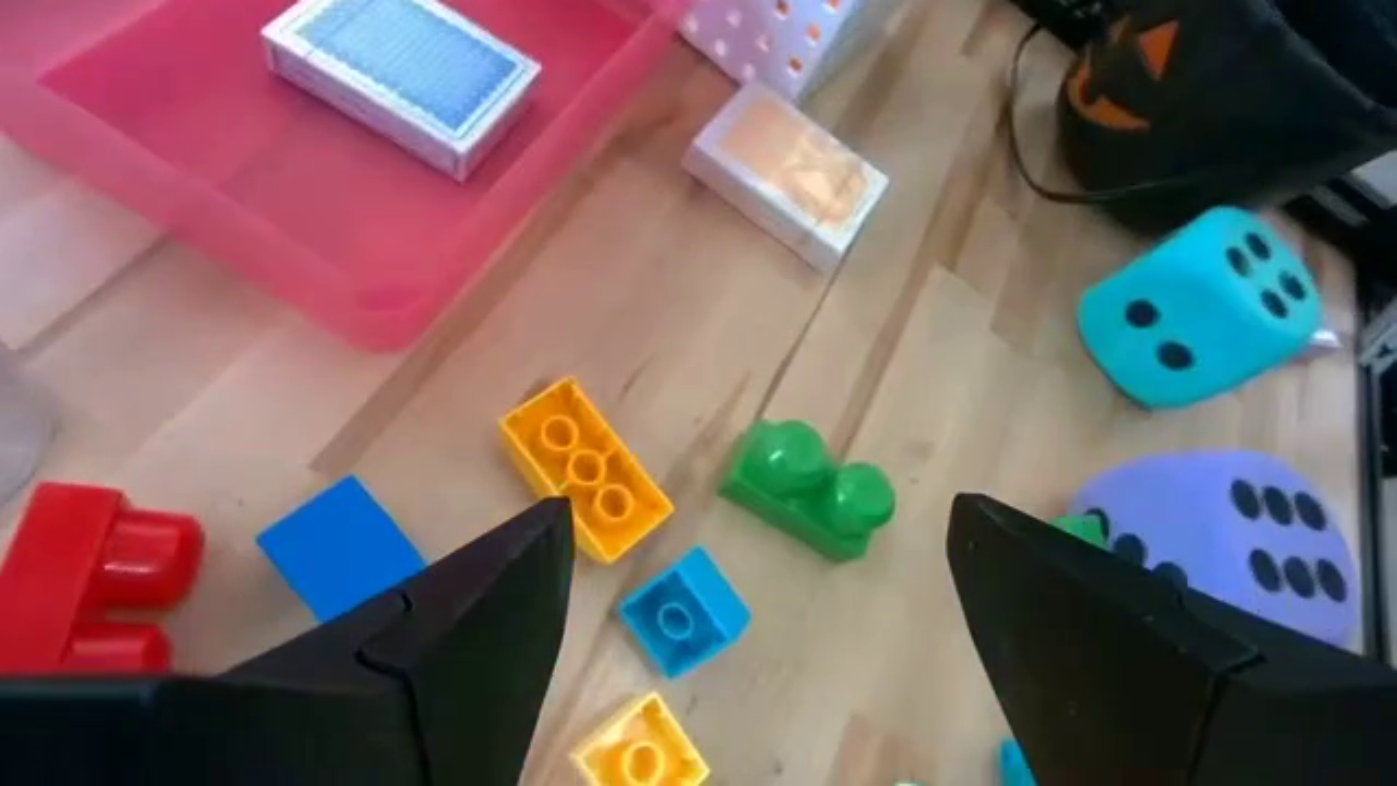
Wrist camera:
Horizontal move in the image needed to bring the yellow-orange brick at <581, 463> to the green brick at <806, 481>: right.
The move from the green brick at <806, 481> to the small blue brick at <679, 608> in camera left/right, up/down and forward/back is 1.9 in left, 1.6 in down and 1.1 in back.
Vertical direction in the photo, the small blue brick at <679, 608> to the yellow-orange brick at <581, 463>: up.
